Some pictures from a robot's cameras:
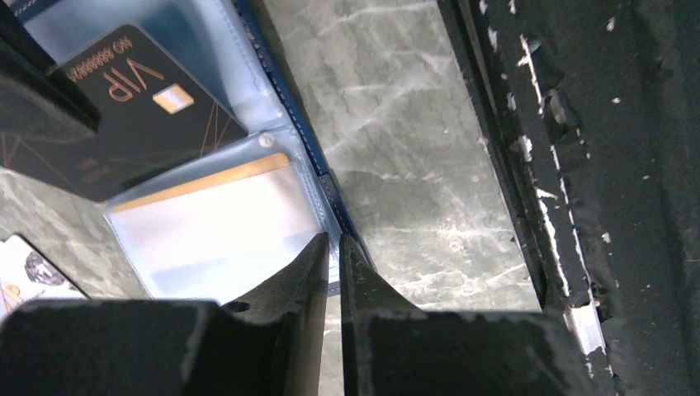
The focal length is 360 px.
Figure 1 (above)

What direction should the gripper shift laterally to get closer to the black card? left
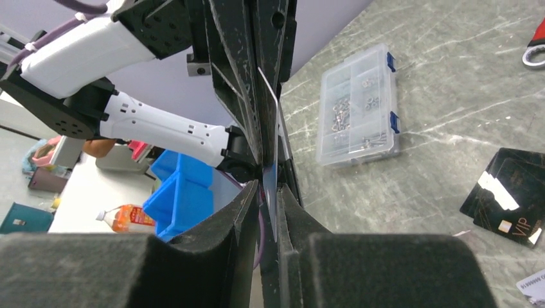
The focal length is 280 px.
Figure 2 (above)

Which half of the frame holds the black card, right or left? right
